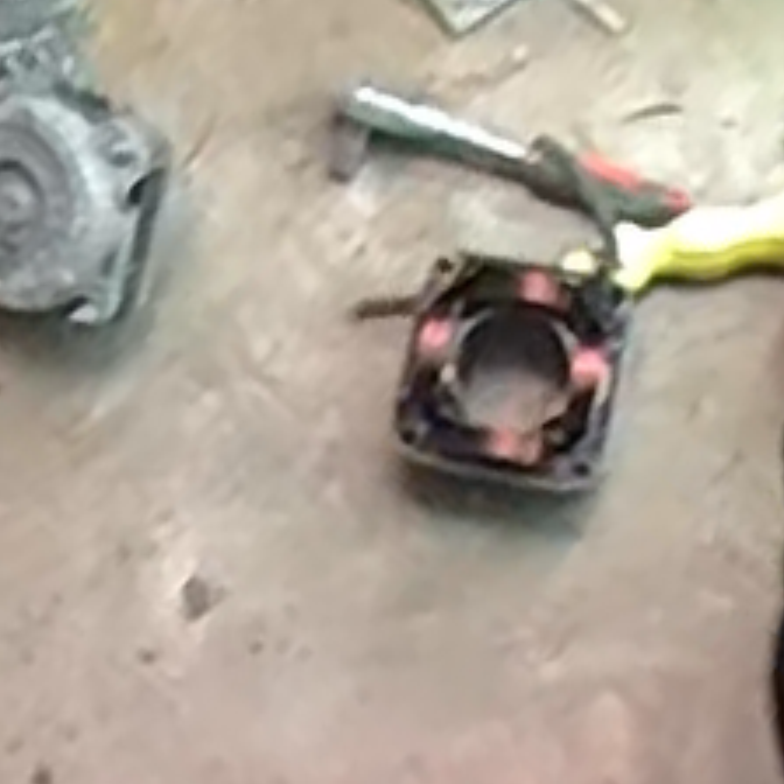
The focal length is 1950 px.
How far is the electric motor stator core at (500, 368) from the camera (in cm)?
75.6
